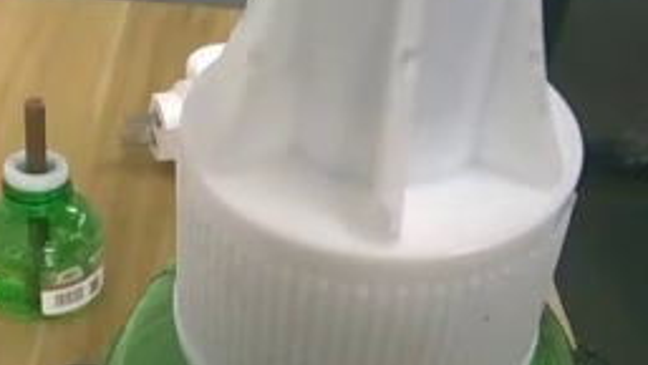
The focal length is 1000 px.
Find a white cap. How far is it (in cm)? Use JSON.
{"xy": [384, 152], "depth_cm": 5.8}
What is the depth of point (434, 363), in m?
0.06
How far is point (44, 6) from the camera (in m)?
0.56
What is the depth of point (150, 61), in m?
0.52
